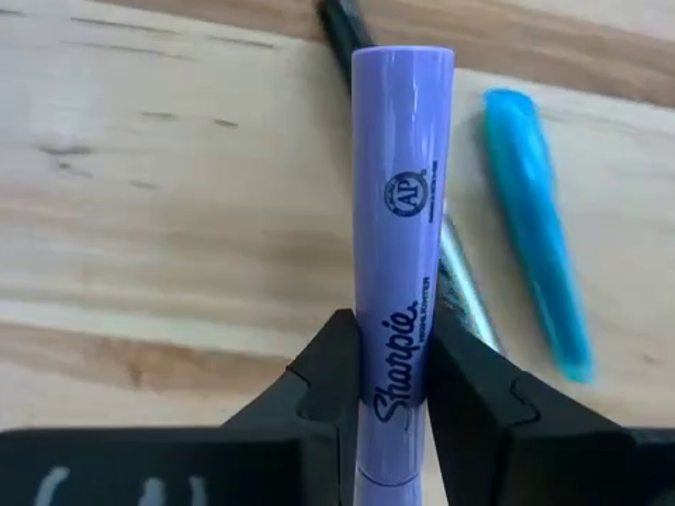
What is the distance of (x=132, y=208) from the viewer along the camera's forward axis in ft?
0.42

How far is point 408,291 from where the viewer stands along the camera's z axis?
0.08 meters

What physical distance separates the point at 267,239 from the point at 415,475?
2.88 inches

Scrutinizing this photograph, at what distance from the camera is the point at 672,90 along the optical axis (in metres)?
0.12

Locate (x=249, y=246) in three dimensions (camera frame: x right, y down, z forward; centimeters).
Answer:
(-2.5, -0.2, 13.3)

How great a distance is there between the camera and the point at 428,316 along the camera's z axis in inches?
3.34

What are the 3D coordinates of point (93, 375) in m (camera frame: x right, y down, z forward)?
(-0.076, 0.038, 0.143)

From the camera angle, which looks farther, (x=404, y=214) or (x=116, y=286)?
(x=116, y=286)

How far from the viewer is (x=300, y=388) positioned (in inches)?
2.65

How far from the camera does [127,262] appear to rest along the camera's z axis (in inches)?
5.24

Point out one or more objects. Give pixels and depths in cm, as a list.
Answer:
- teal marker (536,241): 12.0 cm
- purple marker (402,211): 7.8 cm

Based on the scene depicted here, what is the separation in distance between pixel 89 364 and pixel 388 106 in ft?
0.41

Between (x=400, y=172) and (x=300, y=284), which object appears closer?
(x=400, y=172)

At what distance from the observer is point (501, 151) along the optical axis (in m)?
0.12

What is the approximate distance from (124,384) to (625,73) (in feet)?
0.57

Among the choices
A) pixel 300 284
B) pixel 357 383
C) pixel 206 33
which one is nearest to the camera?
pixel 357 383

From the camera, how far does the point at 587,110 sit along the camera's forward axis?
4.93 inches

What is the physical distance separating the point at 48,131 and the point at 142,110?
26 millimetres
